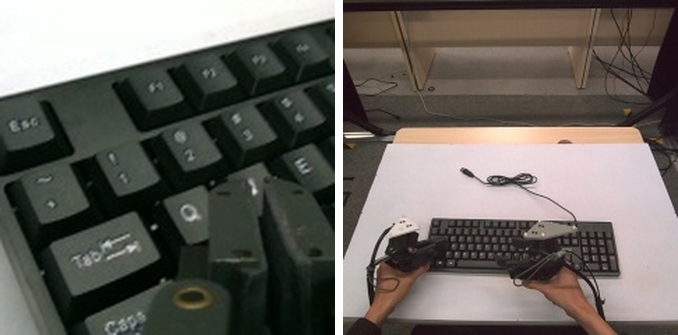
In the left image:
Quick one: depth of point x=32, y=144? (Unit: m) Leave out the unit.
0.125
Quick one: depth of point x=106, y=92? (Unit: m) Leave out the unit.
0.143
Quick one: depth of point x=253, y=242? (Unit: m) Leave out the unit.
0.078
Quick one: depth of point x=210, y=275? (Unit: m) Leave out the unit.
0.075
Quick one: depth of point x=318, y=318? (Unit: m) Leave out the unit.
0.071
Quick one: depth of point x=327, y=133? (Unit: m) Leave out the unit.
0.147
